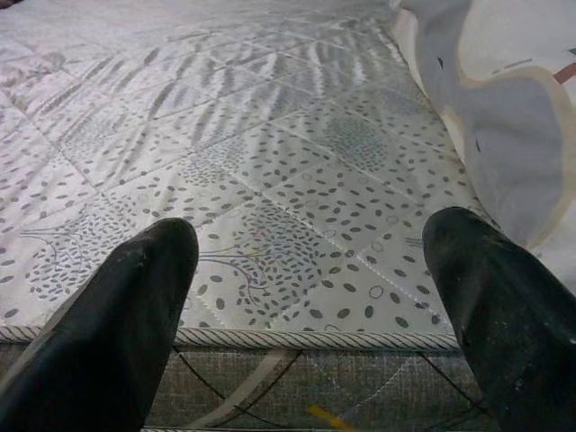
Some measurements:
In the real scene, pixel (490, 39) and pixel (272, 229) are separated by 25 centimetres, point to point.
In the real scene, pixel (367, 370) and pixel (429, 188) are separated by 18 centimetres, point to point.
In the real scene, pixel (268, 167) and pixel (413, 105) are separated by 21 centimetres, point to point.
From the look of it, pixel (429, 188) is 32 centimetres from the camera.
Pixel (367, 370) is at a depth of 21 centimetres.
The depth gap between pixel (490, 39) and the farther pixel (310, 85) is 18 centimetres.
